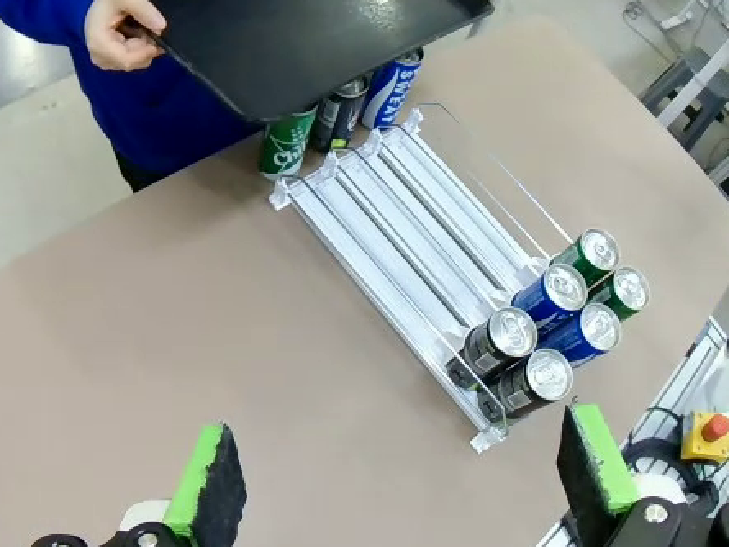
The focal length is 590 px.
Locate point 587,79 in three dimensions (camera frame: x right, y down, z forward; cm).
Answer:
(40.2, -34.7, 98.2)

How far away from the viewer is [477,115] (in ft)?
2.80

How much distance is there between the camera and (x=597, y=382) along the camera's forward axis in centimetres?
70.9

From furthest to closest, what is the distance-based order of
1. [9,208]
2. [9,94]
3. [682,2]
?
[682,2], [9,94], [9,208]

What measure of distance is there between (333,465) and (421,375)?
14.2 cm

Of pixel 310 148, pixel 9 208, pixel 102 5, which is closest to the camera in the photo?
pixel 102 5

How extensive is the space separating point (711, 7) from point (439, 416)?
379.9 centimetres

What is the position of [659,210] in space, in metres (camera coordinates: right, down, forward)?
(0.479, -0.100, 0.883)

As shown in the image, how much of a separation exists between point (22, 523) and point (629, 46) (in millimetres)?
3163

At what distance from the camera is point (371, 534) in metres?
0.56

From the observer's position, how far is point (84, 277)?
0.59 m

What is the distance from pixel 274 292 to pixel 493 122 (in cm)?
43.6

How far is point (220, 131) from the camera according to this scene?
32.85 inches

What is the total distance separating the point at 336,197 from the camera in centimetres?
71.4

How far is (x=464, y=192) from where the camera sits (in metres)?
0.77

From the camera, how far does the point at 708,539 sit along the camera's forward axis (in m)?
0.09

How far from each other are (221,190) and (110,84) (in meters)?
0.22

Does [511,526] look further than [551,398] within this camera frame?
Yes

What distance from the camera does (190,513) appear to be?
10.5 cm

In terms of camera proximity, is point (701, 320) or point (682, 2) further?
point (682, 2)

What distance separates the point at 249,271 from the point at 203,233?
6.9cm

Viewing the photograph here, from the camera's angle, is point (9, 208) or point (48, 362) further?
point (9, 208)

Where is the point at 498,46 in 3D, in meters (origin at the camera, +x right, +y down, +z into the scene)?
(0.230, -0.385, 0.945)
